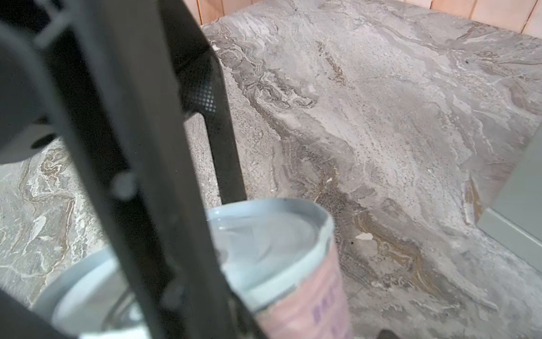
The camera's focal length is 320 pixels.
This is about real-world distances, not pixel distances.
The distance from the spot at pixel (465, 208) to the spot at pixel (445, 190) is 2cm.
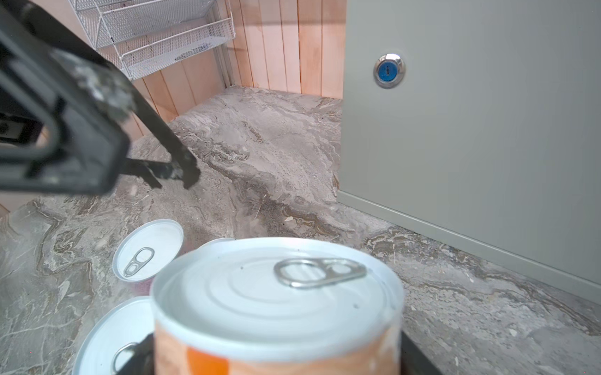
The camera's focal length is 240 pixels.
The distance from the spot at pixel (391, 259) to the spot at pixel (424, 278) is 3cm.
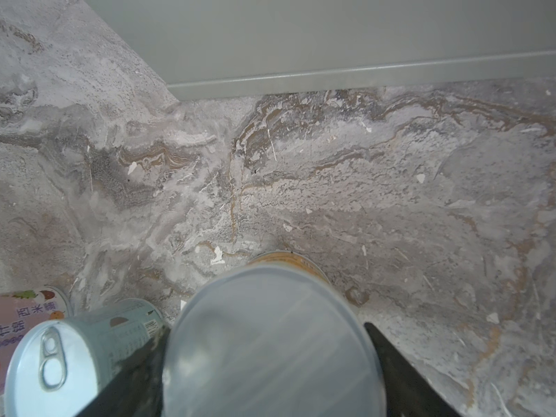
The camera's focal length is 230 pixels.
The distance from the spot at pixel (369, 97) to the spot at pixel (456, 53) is 5cm.
